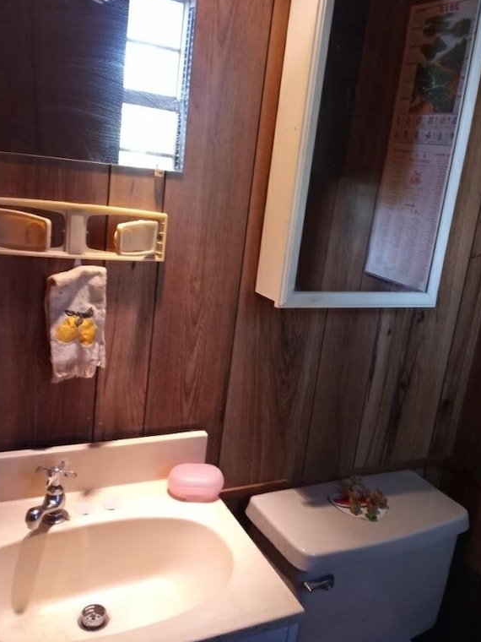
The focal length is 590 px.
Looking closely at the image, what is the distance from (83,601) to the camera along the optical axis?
1.07 metres

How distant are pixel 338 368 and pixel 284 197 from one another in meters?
0.45

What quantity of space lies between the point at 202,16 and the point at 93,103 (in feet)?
0.83

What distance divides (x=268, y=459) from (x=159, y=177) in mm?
671

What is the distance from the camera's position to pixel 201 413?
4.08 ft

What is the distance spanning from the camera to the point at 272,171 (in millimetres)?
1140

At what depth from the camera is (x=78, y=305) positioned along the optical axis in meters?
1.04

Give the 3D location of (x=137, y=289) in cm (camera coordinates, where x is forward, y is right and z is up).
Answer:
(111, -19, 6)

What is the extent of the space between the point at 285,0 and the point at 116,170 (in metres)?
0.45

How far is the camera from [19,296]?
3.35ft

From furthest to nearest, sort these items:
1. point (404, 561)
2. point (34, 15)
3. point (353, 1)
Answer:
point (404, 561), point (353, 1), point (34, 15)

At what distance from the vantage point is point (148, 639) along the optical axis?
0.84m

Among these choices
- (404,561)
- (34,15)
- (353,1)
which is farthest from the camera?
(404,561)

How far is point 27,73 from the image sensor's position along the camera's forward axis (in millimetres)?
924

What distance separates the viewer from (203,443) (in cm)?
123

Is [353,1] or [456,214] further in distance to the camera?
[456,214]

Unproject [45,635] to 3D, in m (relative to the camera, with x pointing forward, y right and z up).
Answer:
(0.97, -0.31, -0.51)

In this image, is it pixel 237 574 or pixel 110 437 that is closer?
pixel 237 574

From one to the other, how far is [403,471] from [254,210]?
2.58ft

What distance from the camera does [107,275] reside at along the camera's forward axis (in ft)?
3.56

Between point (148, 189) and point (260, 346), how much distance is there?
40 centimetres

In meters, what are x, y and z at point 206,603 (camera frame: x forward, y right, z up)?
(0.93, -0.05, -0.44)
